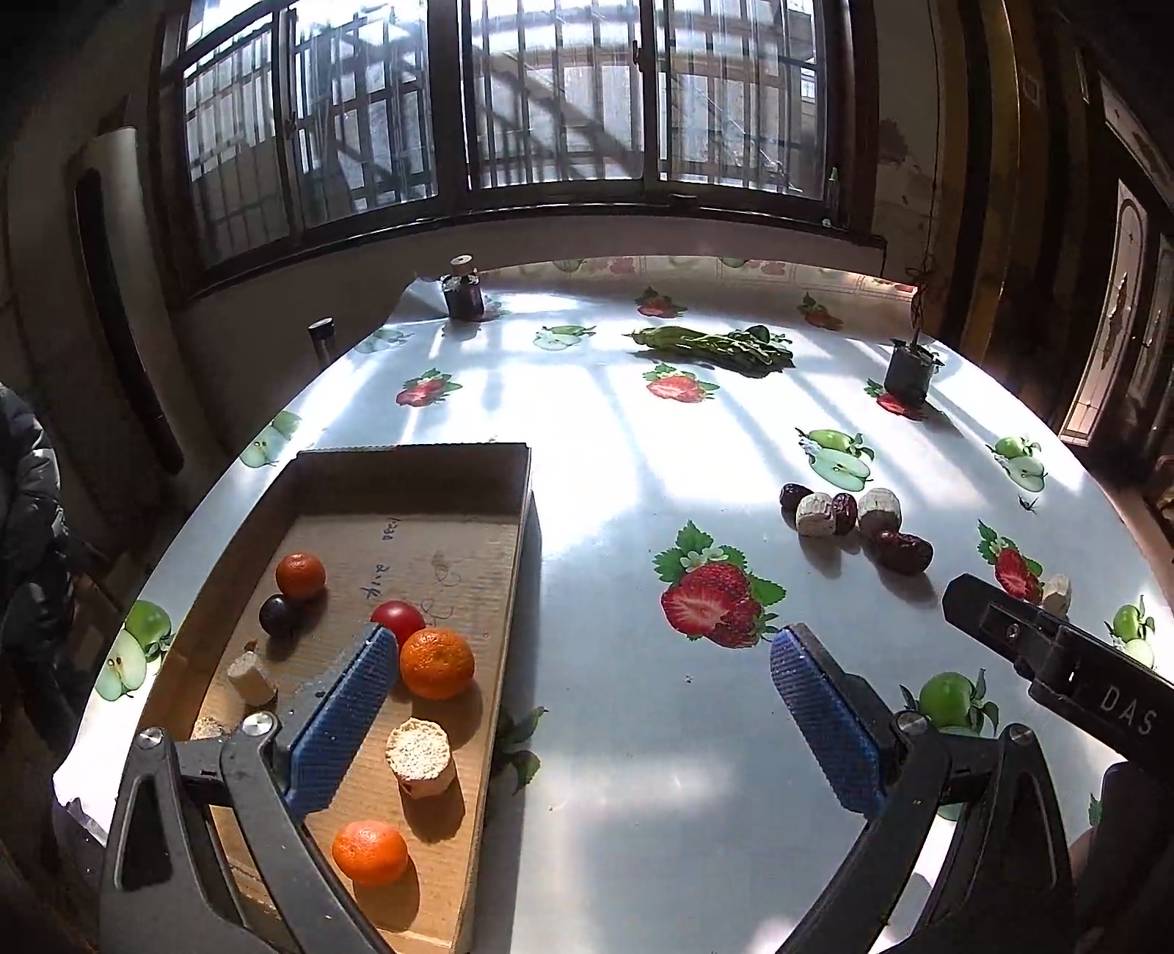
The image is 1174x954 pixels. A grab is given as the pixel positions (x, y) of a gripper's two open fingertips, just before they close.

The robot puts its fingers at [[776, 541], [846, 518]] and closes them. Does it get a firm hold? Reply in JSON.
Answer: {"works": false, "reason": "blocked"}

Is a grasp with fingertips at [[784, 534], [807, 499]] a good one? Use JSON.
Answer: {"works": false, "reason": "slips"}

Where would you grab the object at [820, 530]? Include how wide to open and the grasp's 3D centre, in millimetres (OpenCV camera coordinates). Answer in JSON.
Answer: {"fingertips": [[784, 506], [843, 548]], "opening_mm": 53, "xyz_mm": [154, 22, 276]}

